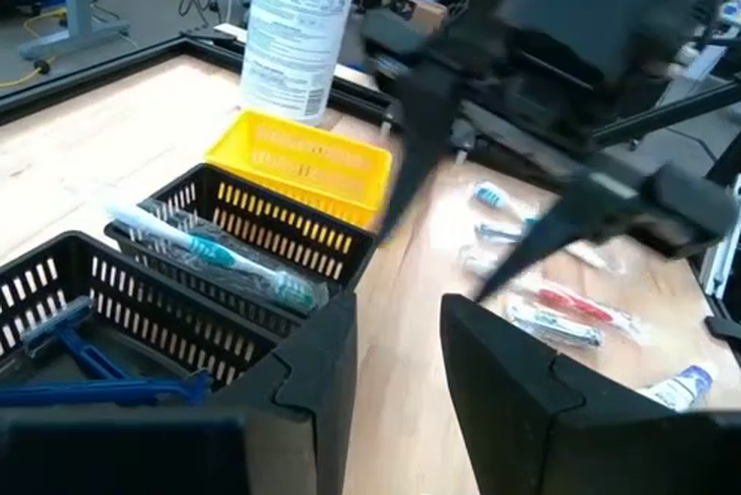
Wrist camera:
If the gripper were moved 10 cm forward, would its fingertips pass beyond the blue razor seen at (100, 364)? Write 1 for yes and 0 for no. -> 0
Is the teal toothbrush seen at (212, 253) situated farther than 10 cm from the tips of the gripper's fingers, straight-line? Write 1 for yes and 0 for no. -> 1
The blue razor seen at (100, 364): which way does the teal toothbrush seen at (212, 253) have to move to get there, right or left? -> left
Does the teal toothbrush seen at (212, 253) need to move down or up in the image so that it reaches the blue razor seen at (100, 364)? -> down
